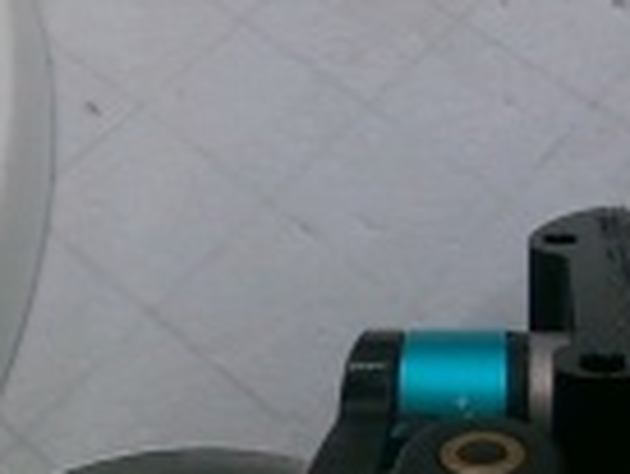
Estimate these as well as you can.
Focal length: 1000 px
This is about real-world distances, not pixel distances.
Based on this photo, what's the distance between the spot at (351, 315) and the spot at (526, 425)? Reply in plain English.
The direct distance between the spot at (351, 315) and the spot at (526, 425) works out to 5.3 cm.
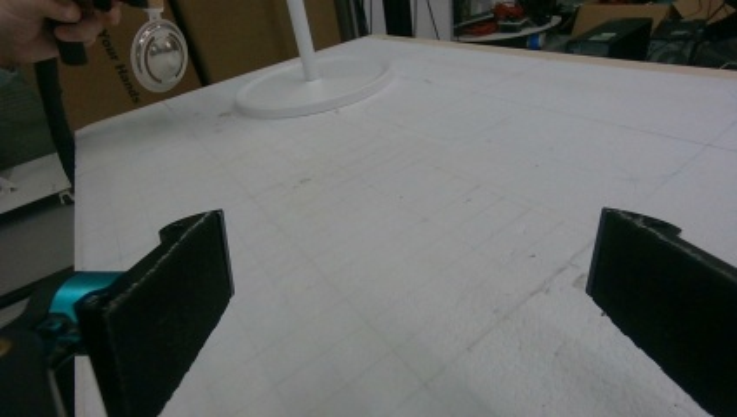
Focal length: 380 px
Based on this photo, what's the distance between the spot at (571, 155) and the spot at (204, 198)? Reply in plain English.
The direct distance between the spot at (571, 155) and the spot at (204, 198) works out to 27.5 cm.
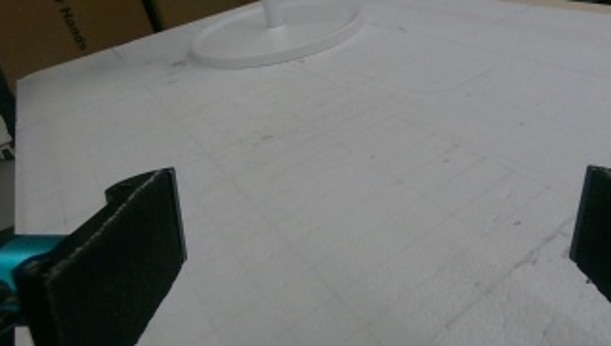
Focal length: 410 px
Based on this photo, what's the distance between the spot at (70, 199) and the spot at (328, 286)? Reply in plain English.
The direct distance between the spot at (70, 199) and the spot at (328, 286) works out to 19.3 cm.
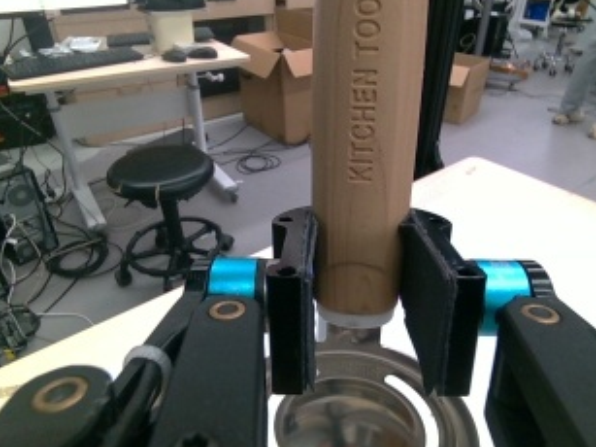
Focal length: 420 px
Based on this photo, what's the distance between the spot at (365, 55) and the spot at (6, 88)? Reply in plain English.
The direct distance between the spot at (365, 55) and the spot at (6, 88) works out to 262.8 cm.
